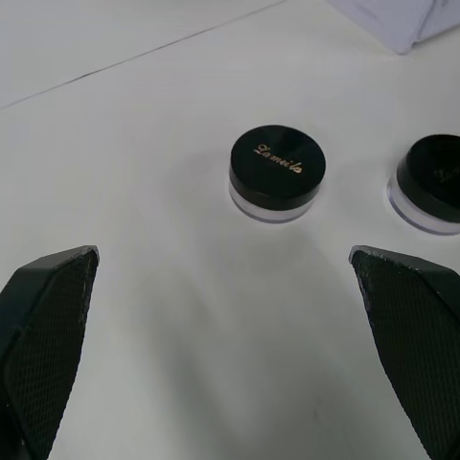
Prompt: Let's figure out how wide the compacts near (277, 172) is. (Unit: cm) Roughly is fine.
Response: 5 centimetres.

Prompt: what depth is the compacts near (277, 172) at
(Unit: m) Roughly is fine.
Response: 0.20 metres.

